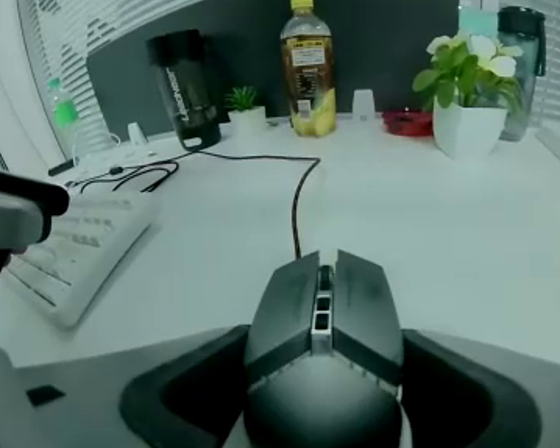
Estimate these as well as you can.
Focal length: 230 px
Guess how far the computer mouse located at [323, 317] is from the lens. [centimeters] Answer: 9.9 cm
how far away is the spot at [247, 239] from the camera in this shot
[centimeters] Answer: 19.1 cm
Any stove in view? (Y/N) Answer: N
